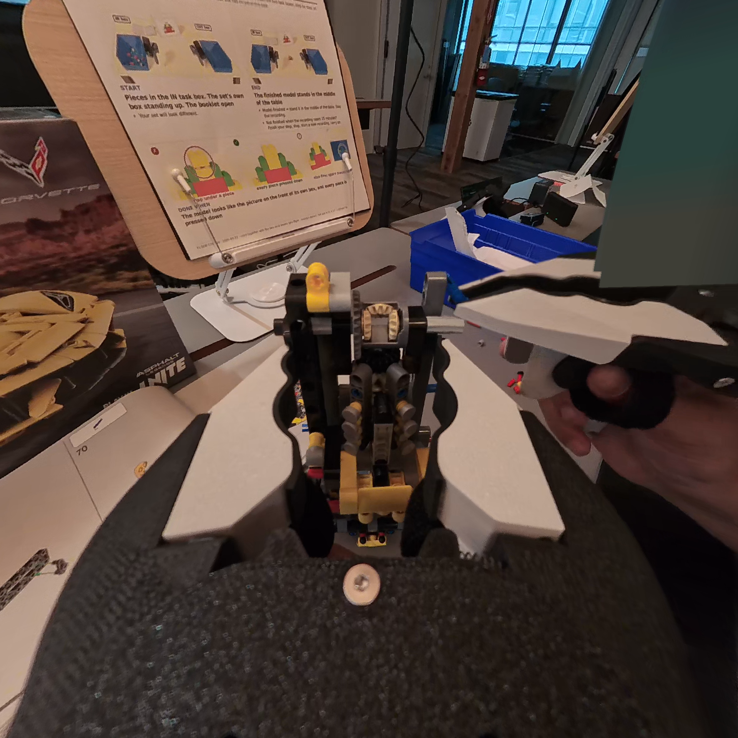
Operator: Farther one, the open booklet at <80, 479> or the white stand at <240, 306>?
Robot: the white stand
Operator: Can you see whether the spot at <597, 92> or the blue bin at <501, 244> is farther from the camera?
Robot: the spot at <597, 92>
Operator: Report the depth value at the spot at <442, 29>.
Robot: 442.6 cm
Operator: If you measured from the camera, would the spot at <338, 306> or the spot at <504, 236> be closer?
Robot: the spot at <338, 306>
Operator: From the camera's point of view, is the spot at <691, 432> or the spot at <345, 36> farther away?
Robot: the spot at <345, 36>
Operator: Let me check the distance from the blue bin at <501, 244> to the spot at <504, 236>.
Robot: 1.6 cm
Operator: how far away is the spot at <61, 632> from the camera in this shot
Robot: 4.7 cm
